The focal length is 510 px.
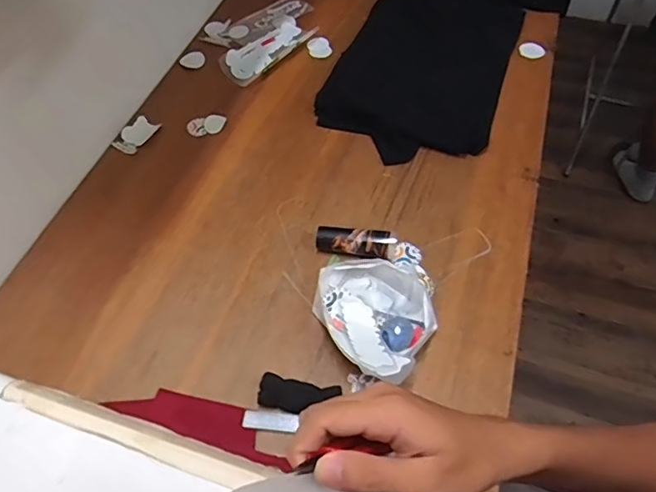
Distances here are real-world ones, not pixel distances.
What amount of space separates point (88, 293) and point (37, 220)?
0.217 meters

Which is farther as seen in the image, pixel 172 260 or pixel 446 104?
pixel 446 104

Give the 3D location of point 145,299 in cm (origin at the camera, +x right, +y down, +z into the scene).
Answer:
(-32.7, 9.6, 91.0)

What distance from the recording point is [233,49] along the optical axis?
1263 millimetres

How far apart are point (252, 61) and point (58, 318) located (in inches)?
29.76

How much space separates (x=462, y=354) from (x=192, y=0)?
1.075 meters

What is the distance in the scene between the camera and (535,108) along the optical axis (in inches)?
44.80

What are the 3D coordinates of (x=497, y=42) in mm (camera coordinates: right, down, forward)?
(420, -507, 1258)

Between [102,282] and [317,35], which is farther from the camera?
[317,35]

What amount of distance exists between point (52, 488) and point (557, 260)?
5.544 ft

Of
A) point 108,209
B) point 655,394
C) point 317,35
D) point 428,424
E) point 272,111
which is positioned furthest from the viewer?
point 655,394

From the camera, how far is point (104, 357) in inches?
33.65

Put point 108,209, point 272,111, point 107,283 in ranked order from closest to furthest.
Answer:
point 107,283 < point 108,209 < point 272,111

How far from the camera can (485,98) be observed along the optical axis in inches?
44.87

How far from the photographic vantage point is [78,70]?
3.403 ft

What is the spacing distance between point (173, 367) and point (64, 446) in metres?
0.246

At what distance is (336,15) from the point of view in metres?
1.420

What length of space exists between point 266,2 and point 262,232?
784mm

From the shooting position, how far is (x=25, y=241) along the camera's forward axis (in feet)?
3.238

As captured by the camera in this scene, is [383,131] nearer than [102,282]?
No

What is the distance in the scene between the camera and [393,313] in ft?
2.851

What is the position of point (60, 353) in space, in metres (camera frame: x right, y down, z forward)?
(-0.453, 0.181, 0.861)

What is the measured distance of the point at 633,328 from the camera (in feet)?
5.518
